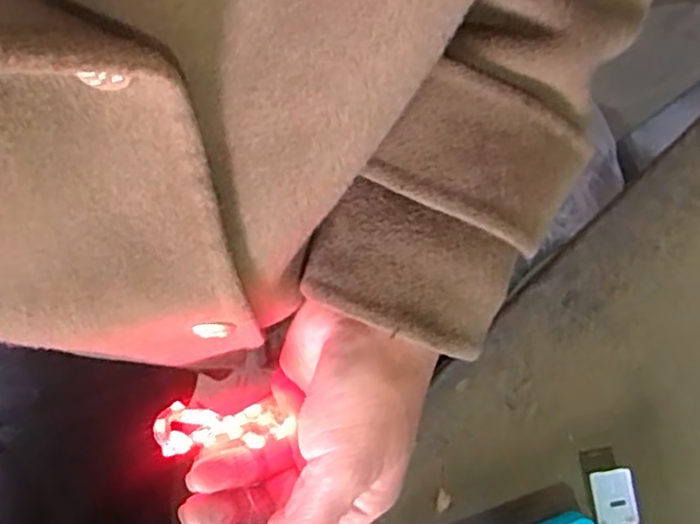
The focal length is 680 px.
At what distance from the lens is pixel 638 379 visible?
361 millimetres

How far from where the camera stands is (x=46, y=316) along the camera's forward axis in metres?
0.217

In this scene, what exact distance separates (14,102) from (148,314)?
83mm

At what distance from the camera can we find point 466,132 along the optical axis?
25.4 centimetres

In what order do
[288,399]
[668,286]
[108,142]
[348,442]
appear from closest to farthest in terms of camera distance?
[108,142] → [348,442] → [288,399] → [668,286]

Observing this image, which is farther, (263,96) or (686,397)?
(686,397)

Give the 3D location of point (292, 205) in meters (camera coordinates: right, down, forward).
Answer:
(-0.018, -0.018, 0.214)

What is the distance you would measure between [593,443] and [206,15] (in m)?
0.281

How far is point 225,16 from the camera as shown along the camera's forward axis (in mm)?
186

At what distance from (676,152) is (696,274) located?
69 mm

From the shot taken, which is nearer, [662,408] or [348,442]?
[348,442]

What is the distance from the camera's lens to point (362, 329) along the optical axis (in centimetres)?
25.7

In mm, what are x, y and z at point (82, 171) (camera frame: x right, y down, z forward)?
(-78, -27, 195)

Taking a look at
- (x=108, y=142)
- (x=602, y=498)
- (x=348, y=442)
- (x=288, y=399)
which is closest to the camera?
(x=108, y=142)

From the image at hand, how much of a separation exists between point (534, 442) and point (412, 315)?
0.143 meters

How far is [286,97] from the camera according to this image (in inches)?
7.70

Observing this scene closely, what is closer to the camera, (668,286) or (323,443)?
(323,443)

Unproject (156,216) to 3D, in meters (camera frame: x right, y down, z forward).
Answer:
(-0.061, -0.014, 0.210)

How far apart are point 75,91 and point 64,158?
0.065 feet

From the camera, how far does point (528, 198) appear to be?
0.860 ft

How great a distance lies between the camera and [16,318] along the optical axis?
21.6 centimetres

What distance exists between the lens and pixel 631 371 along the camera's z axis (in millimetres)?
362
